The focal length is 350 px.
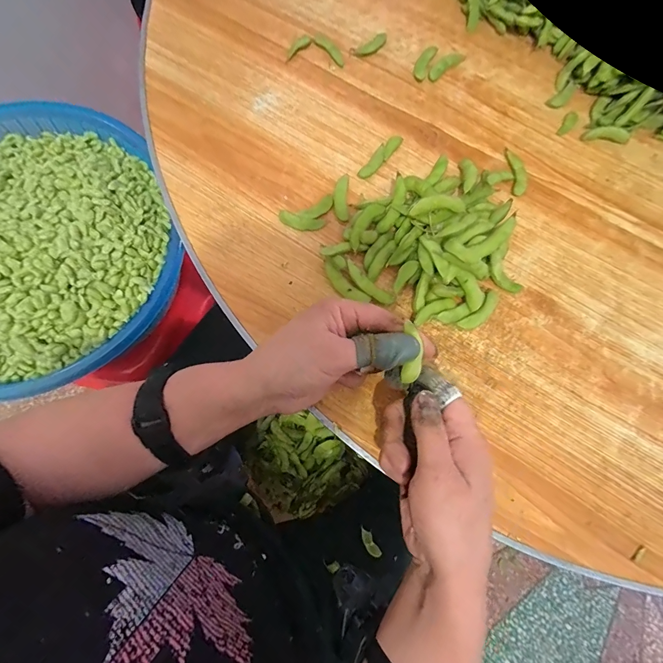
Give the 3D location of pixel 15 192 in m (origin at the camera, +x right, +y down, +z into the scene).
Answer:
(-0.387, -0.170, 0.431)

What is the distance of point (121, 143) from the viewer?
1.662ft

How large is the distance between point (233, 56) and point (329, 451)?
0.52 metres

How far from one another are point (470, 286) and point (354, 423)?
161mm

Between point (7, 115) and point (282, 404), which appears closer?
point (282, 404)

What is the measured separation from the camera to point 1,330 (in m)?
0.41

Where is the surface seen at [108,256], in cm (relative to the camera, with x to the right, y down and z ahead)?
(-27.2, -9.2, 43.0)

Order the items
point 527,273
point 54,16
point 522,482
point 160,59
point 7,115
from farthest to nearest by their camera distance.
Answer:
point 54,16 → point 7,115 → point 160,59 → point 527,273 → point 522,482

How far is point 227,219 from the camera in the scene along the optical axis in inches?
13.32

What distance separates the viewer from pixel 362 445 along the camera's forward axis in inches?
11.64

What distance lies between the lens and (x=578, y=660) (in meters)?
0.86

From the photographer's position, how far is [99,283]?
0.43m

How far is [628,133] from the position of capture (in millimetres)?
378

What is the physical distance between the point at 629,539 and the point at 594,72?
459 mm

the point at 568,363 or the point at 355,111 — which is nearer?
the point at 568,363

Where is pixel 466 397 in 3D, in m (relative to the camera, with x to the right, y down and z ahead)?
(0.120, 0.059, 0.313)

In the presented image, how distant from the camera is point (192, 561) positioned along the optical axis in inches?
10.58

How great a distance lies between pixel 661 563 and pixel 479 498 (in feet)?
0.69

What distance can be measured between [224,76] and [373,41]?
17.0 centimetres

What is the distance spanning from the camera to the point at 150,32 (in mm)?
383

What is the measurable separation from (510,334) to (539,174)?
177 mm

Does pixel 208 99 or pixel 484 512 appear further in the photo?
pixel 208 99

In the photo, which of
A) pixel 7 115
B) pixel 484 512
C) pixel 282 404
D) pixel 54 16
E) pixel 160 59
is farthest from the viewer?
pixel 54 16
